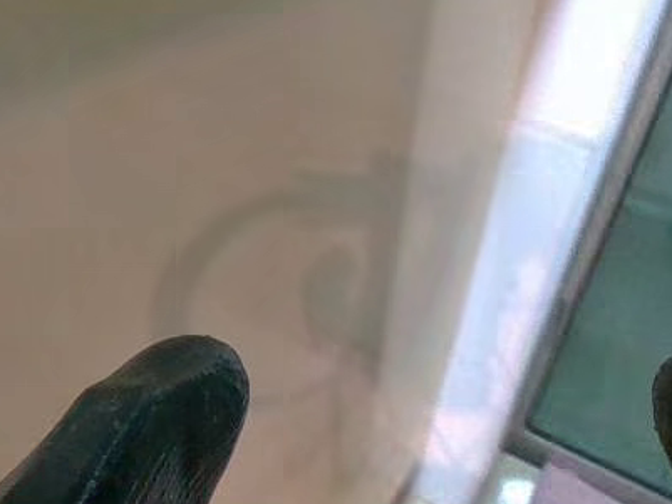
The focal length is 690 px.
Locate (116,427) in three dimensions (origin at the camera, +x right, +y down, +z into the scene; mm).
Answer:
(-22, 18, 69)

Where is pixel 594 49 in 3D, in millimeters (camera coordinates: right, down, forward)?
(194, -153, 507)

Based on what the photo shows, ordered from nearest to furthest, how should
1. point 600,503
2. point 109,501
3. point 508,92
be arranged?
point 109,501, point 508,92, point 600,503

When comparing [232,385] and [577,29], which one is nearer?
[232,385]

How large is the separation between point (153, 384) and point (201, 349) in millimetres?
18

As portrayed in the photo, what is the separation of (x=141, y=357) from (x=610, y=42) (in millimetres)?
498

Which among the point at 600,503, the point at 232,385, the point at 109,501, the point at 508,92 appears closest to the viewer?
the point at 109,501

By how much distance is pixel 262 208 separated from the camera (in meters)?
0.240

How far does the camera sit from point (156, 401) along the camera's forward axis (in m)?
0.074

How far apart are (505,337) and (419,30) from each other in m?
0.457

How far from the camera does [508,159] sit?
0.582 meters

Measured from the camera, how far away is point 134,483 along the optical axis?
67mm

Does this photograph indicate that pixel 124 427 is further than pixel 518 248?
No

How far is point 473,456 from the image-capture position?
79.4 centimetres

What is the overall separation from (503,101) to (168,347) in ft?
1.462

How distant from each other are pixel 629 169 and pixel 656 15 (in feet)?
0.723

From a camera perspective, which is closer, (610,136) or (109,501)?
(109,501)

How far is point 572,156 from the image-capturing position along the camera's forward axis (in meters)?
0.556

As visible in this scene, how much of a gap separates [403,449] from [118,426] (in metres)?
0.699

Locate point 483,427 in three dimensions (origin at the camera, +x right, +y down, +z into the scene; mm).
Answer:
(171, 204, 767)

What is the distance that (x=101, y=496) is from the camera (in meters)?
0.062

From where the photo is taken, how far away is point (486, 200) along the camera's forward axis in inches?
23.13

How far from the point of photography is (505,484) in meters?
0.898
